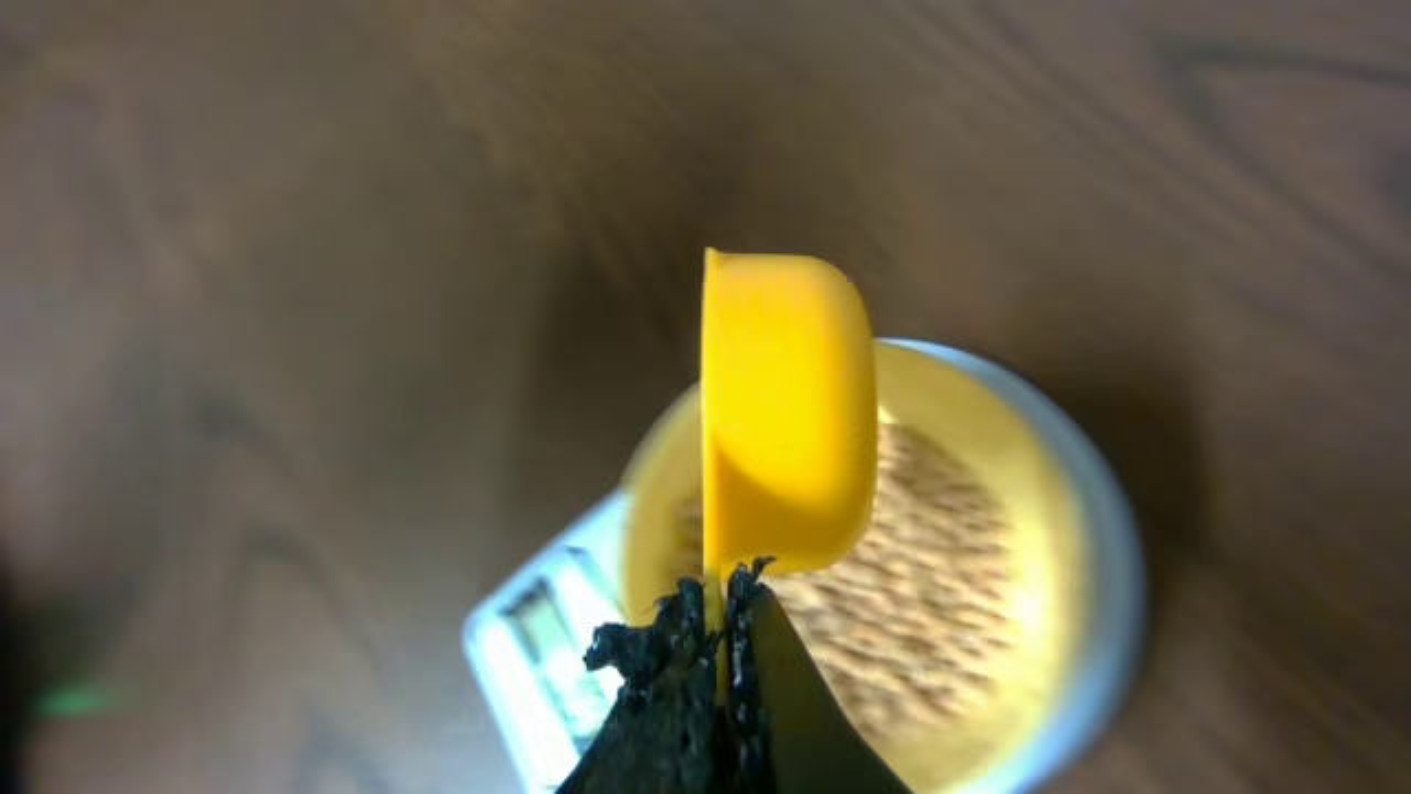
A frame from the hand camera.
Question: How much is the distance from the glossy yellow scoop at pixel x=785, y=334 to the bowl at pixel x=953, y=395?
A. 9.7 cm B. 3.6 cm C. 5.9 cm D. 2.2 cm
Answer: A

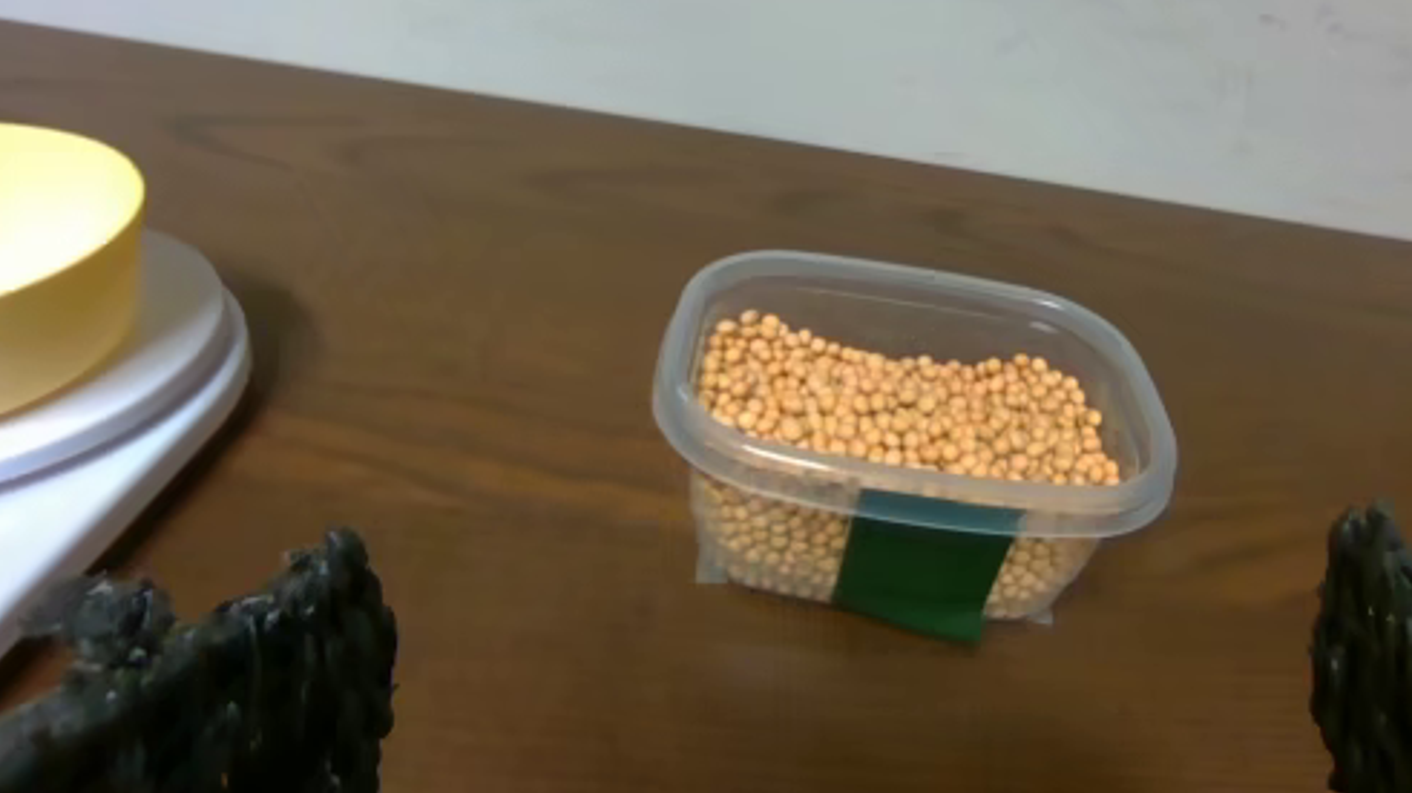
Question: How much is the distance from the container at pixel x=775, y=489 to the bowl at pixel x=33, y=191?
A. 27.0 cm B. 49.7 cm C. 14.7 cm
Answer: A

